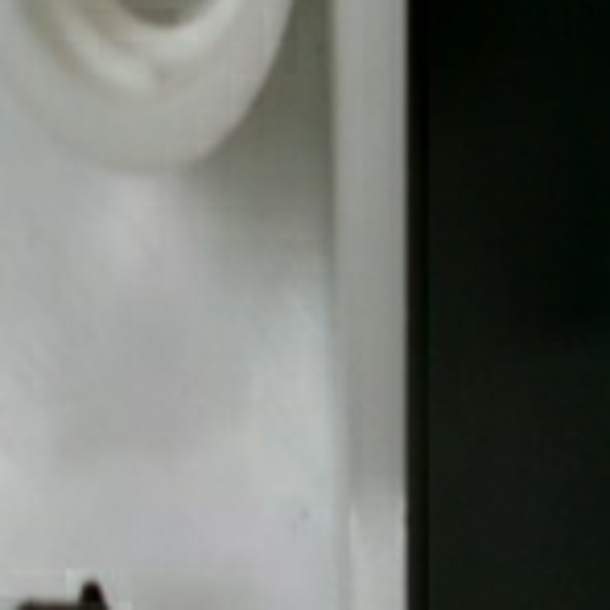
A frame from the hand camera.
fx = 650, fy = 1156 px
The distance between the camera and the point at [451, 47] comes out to 0.094 metres.
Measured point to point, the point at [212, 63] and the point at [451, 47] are 0.036 metres apart.
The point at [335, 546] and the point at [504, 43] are 0.053 metres apart.
